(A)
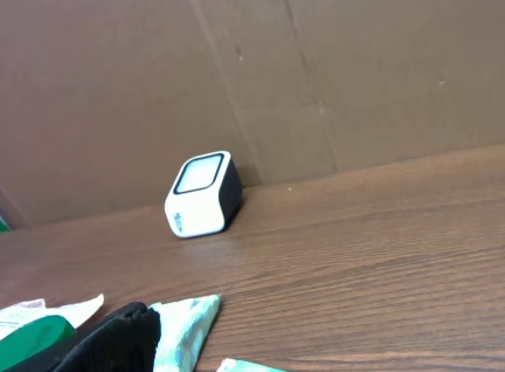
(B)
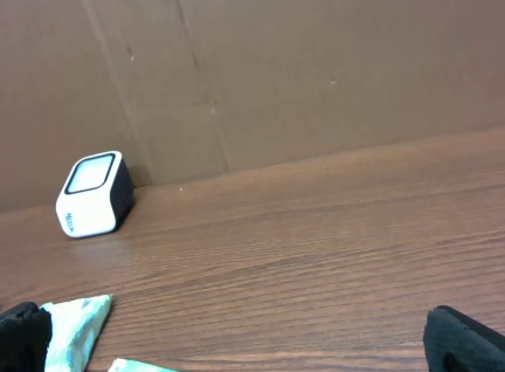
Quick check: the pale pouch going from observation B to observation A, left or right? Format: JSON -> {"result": "right"}
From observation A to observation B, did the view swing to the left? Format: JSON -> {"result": "no"}
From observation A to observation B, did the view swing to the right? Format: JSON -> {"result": "yes"}
